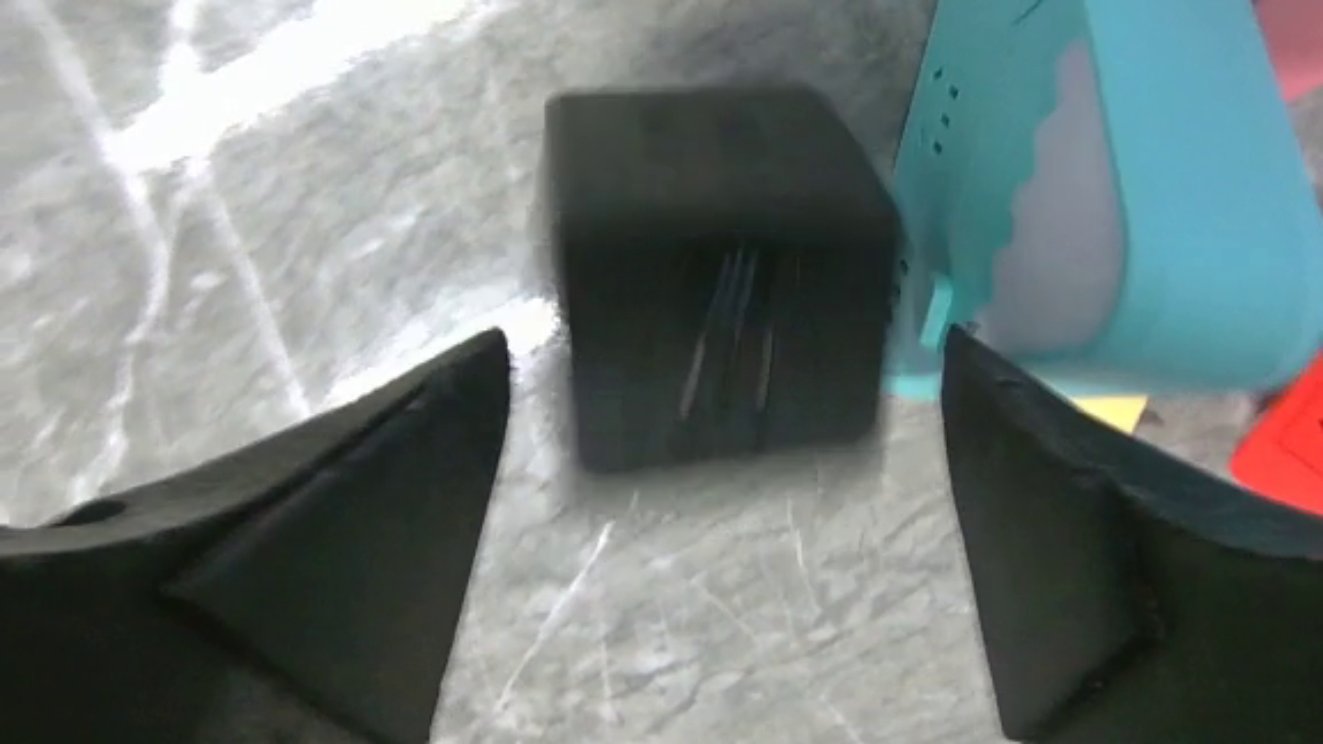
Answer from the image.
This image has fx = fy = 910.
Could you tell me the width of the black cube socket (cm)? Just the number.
5.6

